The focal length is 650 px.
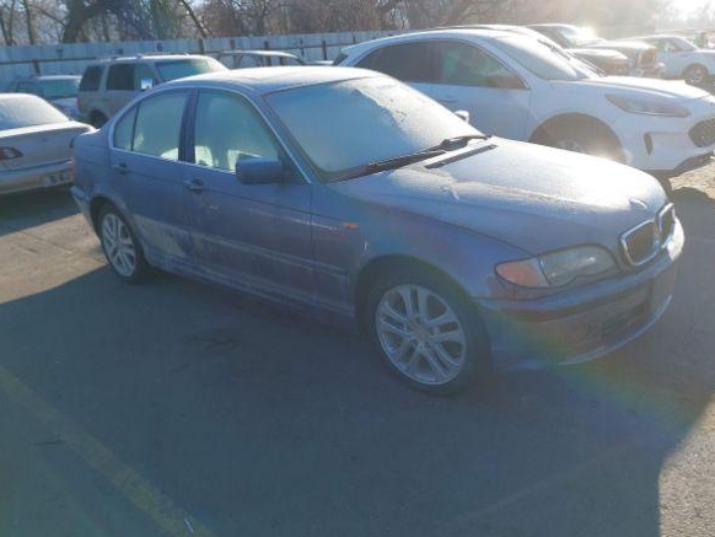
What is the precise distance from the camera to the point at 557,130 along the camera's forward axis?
666cm

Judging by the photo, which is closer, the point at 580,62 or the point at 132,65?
the point at 580,62

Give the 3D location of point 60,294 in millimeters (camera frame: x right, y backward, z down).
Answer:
(-2498, -5488, 217)

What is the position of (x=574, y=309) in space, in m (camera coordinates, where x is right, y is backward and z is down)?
(1.01, -3.02, 0.19)

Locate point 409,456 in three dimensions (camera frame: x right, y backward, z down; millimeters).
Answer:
(242, -3017, 870)

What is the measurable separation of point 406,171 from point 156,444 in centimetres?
200

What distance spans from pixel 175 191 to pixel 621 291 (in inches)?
120

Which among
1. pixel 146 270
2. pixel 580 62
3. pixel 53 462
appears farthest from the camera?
pixel 580 62

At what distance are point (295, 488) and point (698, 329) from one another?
2580mm

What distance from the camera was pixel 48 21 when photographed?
123ft

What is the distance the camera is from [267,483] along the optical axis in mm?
2928

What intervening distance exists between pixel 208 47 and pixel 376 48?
55.0 ft

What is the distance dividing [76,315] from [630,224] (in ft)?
13.1

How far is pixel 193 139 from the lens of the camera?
4534 mm

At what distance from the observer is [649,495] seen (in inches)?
104

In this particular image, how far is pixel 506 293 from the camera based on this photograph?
9.91 ft

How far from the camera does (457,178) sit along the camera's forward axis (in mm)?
3622

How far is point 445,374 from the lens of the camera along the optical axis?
3.38m

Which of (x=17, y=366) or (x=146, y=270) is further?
(x=146, y=270)

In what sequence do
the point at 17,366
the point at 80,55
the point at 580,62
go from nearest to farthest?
1. the point at 17,366
2. the point at 580,62
3. the point at 80,55

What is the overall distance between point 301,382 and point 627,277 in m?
1.84

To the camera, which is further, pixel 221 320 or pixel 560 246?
pixel 221 320

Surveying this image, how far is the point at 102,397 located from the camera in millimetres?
3786
